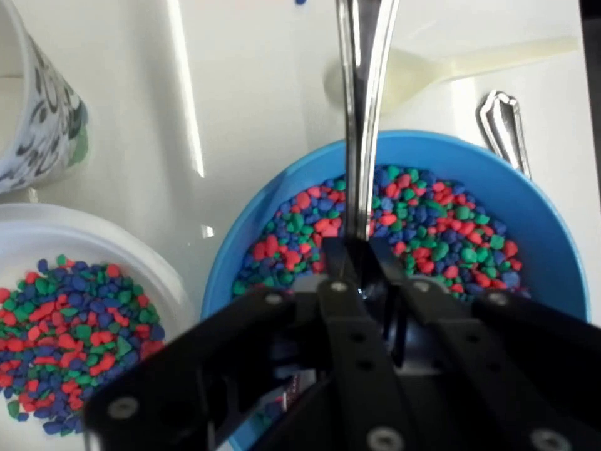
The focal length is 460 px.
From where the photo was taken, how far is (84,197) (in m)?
0.239

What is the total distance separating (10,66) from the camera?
213 mm

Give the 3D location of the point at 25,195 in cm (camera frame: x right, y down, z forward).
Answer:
(-14.3, -1.6, 23.0)

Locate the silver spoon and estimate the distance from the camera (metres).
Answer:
[362, 119], 0.155 metres

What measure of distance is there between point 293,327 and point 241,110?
0.163m

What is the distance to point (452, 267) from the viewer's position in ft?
0.764

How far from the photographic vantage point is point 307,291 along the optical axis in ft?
0.445

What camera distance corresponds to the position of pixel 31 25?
229 millimetres

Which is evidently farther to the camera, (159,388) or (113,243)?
(113,243)

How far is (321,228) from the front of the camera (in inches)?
8.72

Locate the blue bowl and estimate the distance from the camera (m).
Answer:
(543,250), 0.225 m

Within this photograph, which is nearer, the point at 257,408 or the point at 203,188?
the point at 257,408

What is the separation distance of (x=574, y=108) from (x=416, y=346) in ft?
0.796

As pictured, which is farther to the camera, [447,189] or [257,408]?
[447,189]

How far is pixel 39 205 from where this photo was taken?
183 mm

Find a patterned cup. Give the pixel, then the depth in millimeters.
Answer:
[46,131], 155 millimeters

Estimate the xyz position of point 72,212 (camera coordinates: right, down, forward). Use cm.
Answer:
(-9.5, -0.5, 18.6)

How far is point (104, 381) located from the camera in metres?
0.236

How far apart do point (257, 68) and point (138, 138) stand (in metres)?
0.075

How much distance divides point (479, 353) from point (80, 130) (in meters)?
0.192
